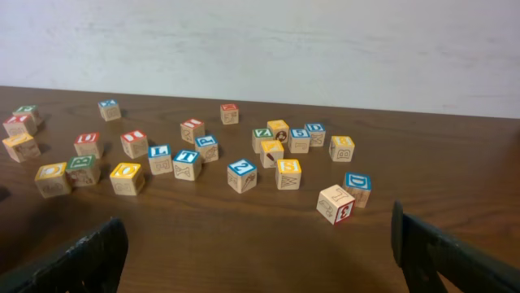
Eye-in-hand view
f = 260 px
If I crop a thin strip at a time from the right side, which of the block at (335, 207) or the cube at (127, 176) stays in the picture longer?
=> The cube
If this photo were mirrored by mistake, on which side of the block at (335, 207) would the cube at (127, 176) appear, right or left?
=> Right
